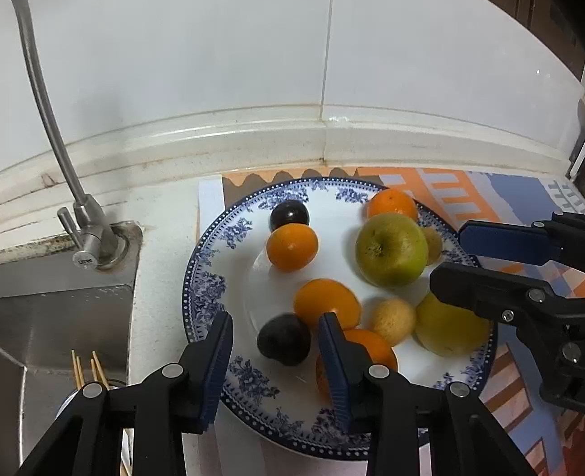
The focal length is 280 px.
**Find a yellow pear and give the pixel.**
<450, 326>

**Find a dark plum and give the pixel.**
<289, 214>

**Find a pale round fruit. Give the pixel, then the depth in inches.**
<392, 321>, 5in

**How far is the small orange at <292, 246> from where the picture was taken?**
around 7in

